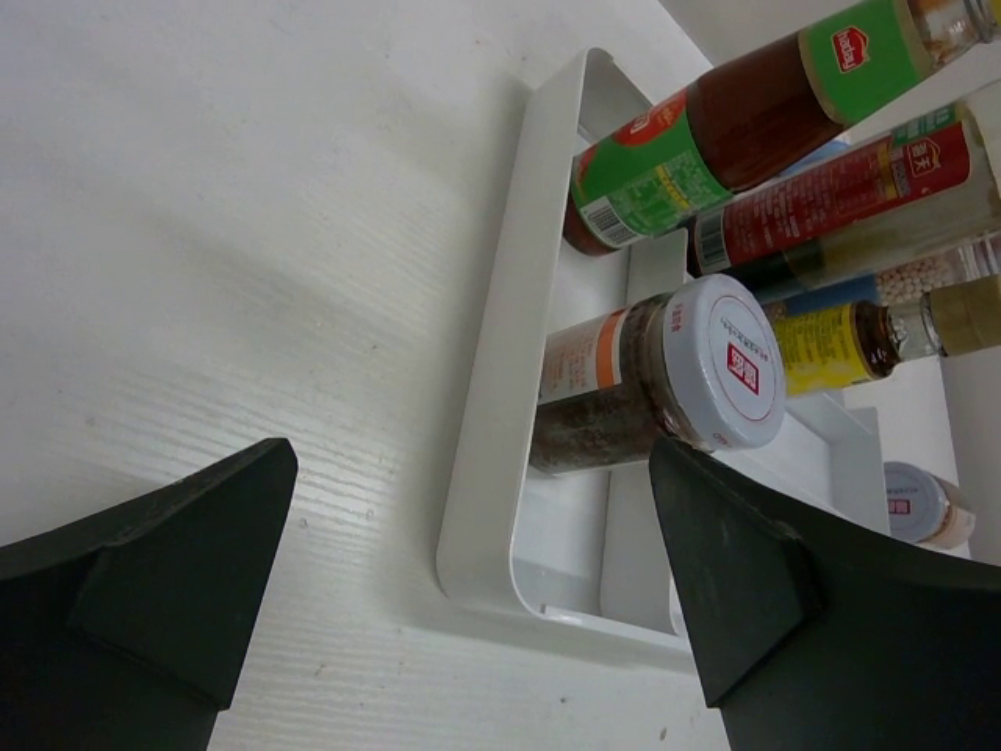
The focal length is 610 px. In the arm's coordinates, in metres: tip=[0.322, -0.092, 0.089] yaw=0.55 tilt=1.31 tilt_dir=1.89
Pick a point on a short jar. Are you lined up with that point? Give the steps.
Short jar: pixel (657, 376)
Spot straight below the gripper: (325, 492)
Error right in the image ≈ 0.072 m
Error up in the image ≈ 0.035 m
Image right, in the arm's axes = (cos(yaw), sin(yaw)) = (cos(0.55), sin(0.55)) = (0.853, 0.523)
Image up, in the arm's axes = (-sin(yaw), cos(yaw)) = (-0.523, 0.853)
Move = error right * image right + error up * image up = 0.072 * (0.853, 0.523) + 0.035 * (-0.523, 0.853) = (0.043, 0.068) m
Target = tip + move = (0.322, -0.092) + (0.043, 0.068) = (0.365, -0.024) m
Length of the move = sqrt(0.043^2 + 0.068^2) = 0.080 m
Lined up (within 0.02 m)? 0.080 >= 0.02, so no
